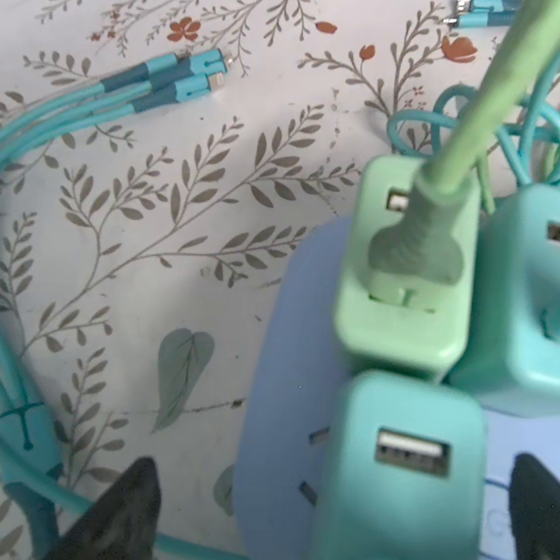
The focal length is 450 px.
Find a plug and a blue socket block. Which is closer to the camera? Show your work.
Plug: at (401, 490), depth ≈ 7.3 cm
Blue socket block: at (556, 240), depth ≈ 9.5 cm
Comparison: 7.3 < 9.5
Answer: plug
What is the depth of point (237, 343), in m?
0.157
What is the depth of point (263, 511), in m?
0.113
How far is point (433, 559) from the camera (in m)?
0.070
